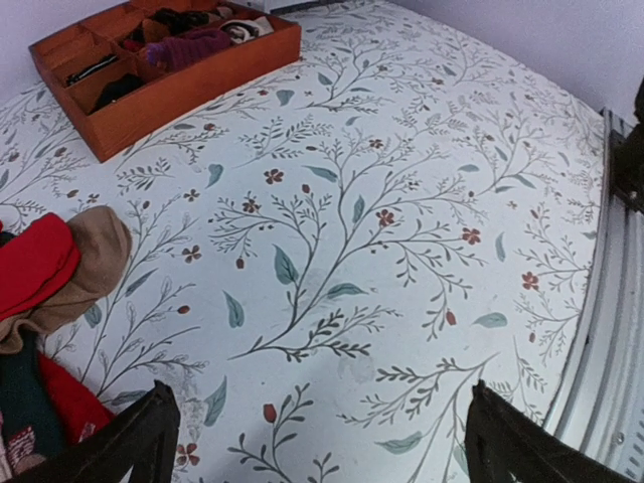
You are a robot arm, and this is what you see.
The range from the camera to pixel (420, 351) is 0.203m.
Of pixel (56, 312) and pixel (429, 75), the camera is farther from pixel (429, 75).
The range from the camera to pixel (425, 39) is 0.490m.
